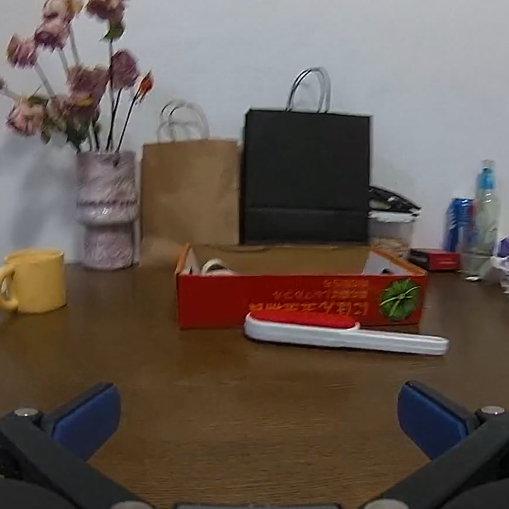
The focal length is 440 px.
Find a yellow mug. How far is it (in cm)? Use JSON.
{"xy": [32, 281], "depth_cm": 56.0}
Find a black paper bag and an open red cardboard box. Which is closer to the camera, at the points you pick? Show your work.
Black paper bag: pixel (307, 177), depth ≈ 84.8 cm
Open red cardboard box: pixel (298, 300), depth ≈ 54.6 cm
Compare the depths: 54.6 < 84.8
Closer: open red cardboard box
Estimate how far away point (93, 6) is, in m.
0.552
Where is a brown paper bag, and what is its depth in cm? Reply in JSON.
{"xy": [190, 195], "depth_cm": 87.9}
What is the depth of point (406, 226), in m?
0.894
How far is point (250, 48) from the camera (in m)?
0.879
